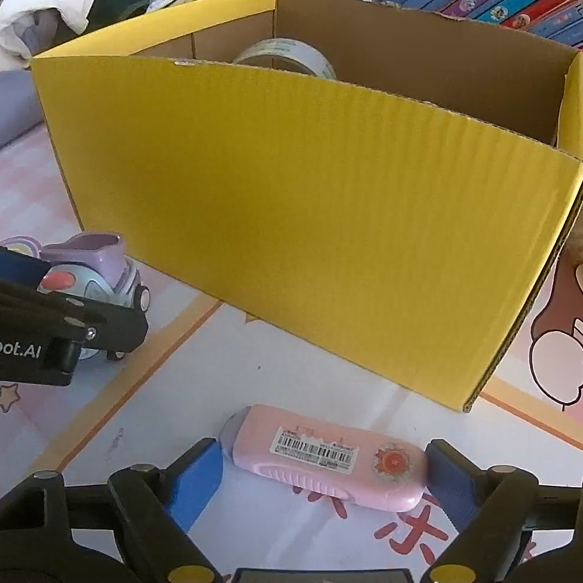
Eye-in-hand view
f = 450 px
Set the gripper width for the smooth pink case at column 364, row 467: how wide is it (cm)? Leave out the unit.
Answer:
2.3
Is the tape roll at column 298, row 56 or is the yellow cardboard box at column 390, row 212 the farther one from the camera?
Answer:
tape roll
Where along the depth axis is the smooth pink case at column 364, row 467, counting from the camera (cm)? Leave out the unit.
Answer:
13.8
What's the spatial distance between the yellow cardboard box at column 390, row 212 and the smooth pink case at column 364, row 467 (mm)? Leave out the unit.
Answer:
79
